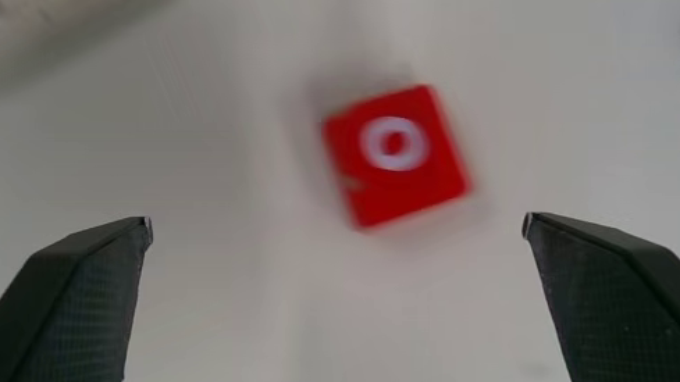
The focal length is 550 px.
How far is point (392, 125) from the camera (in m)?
0.15
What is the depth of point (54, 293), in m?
0.07
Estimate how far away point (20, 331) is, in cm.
6.2
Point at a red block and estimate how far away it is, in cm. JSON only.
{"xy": [391, 146], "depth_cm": 15.2}
